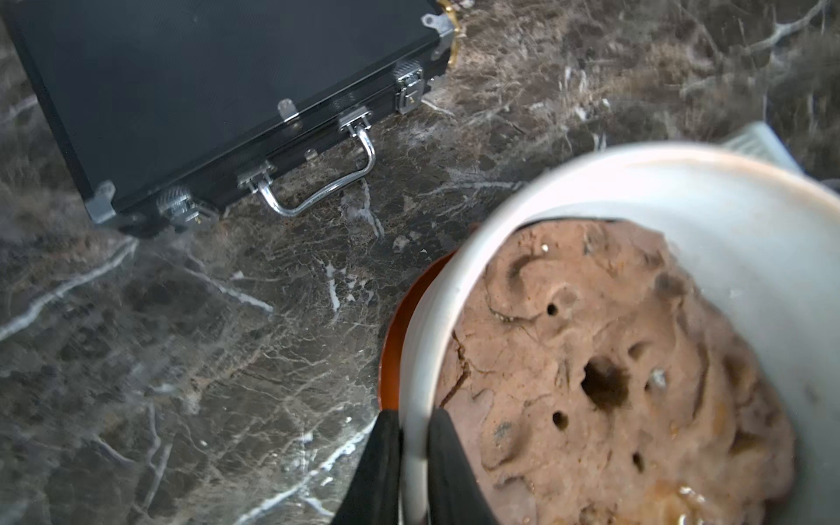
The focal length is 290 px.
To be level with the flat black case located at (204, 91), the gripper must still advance 7.2 in.
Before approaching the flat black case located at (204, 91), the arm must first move 6.0 in left and 3.6 in up.
